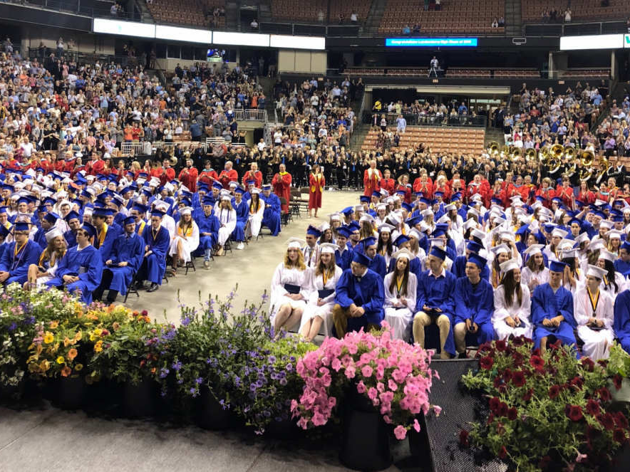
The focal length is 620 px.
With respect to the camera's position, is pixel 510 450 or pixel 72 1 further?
pixel 72 1

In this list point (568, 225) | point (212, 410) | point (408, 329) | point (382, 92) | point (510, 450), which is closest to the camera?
point (510, 450)

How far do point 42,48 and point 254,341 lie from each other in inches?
1137

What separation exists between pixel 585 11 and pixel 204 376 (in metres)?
37.6

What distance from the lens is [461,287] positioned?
25.1ft

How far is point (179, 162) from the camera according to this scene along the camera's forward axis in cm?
2419

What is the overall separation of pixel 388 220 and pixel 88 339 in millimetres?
6488

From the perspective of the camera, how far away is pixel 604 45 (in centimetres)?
3298

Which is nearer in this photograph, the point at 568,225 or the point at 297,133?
the point at 568,225

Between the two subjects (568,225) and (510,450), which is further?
(568,225)

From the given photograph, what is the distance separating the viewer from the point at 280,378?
5.28m

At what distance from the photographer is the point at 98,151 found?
2117 centimetres

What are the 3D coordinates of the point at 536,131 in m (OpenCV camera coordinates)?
(10.24, -4.85, 28.56)

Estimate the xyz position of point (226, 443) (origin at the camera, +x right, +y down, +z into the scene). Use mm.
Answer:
(-775, 1833, 5448)

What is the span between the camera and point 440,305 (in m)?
7.62

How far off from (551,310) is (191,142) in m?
23.8

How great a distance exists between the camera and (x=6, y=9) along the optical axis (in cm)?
2965

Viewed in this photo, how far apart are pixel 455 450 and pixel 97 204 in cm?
906

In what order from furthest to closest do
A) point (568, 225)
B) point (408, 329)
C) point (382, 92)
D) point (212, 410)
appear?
point (382, 92) → point (568, 225) → point (408, 329) → point (212, 410)

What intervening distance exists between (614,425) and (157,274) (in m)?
7.75

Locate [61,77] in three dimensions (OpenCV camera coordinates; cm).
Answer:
(-1171, -731, 2862)

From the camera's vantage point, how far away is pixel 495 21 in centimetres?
3662

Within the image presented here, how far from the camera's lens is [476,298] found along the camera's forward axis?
7.59 m
